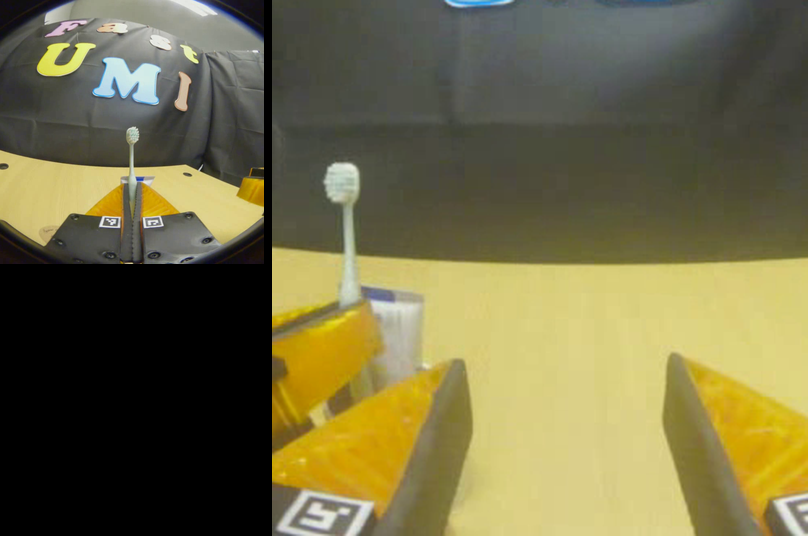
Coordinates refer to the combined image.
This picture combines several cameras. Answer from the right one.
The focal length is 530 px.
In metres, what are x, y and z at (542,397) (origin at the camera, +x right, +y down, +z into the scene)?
(0.001, 0.108, 0.371)

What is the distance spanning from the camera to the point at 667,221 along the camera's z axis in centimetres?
64.9

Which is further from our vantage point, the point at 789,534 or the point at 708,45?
the point at 708,45

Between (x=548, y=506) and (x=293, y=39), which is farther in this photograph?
(x=293, y=39)

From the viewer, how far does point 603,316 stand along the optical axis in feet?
1.62

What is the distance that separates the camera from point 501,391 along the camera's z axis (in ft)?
1.25

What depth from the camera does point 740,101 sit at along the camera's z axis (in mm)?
571

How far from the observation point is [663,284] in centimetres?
56.5

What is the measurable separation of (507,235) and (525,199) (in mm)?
61

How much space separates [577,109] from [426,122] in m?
0.20

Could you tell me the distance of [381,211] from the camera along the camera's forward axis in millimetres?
691

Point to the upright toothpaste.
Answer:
(400, 326)

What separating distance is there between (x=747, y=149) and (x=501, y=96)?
319mm

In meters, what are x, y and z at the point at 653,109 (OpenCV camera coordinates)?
(0.137, -0.214, 0.587)

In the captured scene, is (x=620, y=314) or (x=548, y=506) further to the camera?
(x=620, y=314)

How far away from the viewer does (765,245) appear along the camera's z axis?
25.75 inches

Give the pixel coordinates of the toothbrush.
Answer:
(344, 193)

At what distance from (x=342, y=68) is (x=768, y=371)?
25.32 inches

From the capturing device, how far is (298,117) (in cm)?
65.3
